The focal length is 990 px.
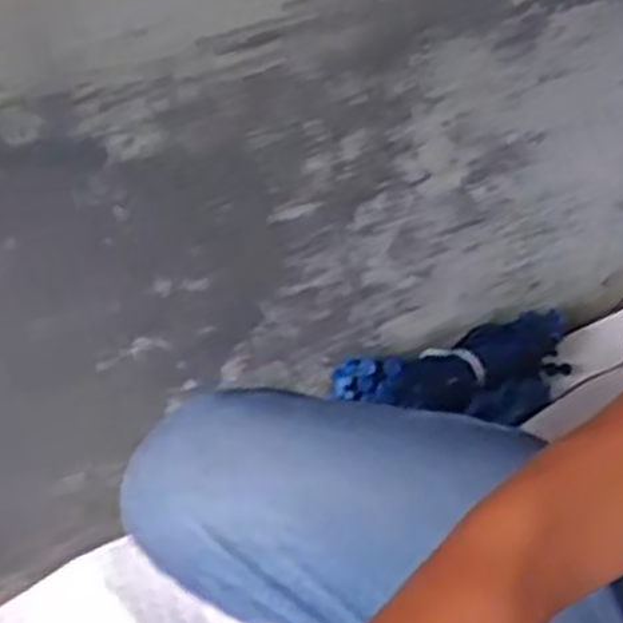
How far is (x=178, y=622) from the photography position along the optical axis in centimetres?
78.5

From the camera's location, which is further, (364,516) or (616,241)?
(616,241)

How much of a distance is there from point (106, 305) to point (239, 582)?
241 millimetres

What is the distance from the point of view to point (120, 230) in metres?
0.662

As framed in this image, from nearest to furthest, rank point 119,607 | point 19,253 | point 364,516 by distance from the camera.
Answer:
point 364,516 → point 19,253 → point 119,607

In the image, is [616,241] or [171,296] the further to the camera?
[616,241]

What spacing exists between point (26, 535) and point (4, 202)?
300mm

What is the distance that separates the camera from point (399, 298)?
806mm

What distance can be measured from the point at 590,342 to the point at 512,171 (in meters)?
0.217

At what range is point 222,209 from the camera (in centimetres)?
68.3

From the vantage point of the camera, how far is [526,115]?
0.730 m

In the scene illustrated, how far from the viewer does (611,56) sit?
2.371ft

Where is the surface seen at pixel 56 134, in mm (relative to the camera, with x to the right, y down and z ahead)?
(-147, -104, 597)

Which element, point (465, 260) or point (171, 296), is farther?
point (465, 260)

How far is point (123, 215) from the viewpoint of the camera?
65.4 centimetres

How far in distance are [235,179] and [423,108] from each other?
0.461 ft

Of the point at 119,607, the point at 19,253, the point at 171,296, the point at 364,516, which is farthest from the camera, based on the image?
the point at 119,607

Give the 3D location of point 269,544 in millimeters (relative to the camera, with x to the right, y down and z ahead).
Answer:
(-20, 117, 522)

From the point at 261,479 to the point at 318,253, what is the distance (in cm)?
24.8

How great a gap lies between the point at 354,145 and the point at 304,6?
0.118m

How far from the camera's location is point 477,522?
1.169 ft

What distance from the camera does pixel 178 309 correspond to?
0.725 m

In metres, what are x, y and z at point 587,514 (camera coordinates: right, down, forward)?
(0.101, 0.074, 0.359)
